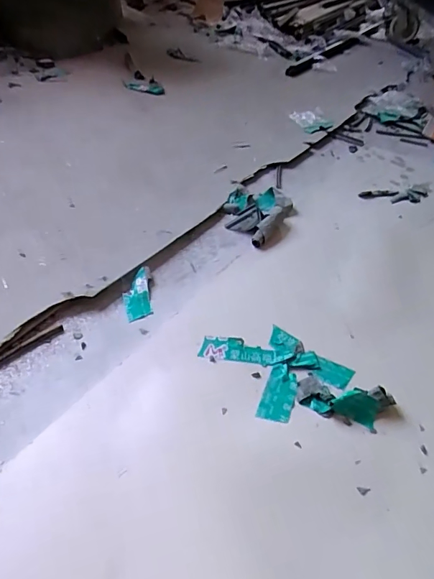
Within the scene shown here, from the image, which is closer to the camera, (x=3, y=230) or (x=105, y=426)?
(x=105, y=426)

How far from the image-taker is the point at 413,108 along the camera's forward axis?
150.9cm

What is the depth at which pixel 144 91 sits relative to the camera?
1.39 m

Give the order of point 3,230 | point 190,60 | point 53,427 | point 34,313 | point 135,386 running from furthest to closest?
point 190,60, point 3,230, point 34,313, point 135,386, point 53,427

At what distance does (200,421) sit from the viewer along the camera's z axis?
553mm

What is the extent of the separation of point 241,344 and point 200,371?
0.08 meters

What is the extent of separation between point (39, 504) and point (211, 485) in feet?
0.60

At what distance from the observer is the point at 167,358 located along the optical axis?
24.47 inches

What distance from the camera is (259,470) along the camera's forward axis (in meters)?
0.51

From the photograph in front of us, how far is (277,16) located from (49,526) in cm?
231.8

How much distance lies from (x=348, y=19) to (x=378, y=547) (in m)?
2.63

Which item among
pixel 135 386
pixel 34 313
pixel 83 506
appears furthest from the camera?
pixel 34 313

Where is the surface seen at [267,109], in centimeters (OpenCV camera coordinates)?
(15.2, -54.0, 132.7)

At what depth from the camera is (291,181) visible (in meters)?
1.07

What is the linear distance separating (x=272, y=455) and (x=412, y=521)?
167 millimetres

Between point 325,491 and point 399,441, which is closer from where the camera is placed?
point 325,491

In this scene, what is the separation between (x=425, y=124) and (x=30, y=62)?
131.5 cm

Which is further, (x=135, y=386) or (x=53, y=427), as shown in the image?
(x=135, y=386)

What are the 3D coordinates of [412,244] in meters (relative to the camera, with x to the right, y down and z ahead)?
(0.393, -0.090, 0.888)

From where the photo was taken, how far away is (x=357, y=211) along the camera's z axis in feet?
3.24

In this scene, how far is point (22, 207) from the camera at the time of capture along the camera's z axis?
0.86 metres

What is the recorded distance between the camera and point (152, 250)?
783 mm

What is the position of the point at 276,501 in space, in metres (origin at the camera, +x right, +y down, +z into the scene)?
(0.066, 0.234, 0.487)
